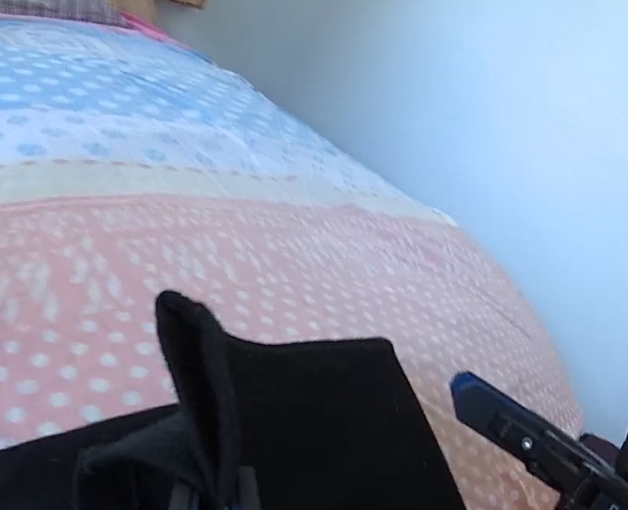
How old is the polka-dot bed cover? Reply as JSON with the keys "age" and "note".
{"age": null, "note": "The photo can't show how old the bed cover is."}
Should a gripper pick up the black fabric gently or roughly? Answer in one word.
Gently
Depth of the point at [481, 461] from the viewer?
34.0 cm
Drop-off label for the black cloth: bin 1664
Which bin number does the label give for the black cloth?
Bin 1664
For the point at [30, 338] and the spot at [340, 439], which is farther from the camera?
the point at [30, 338]
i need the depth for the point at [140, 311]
28.0 cm
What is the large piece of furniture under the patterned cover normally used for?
Sleeping or resting
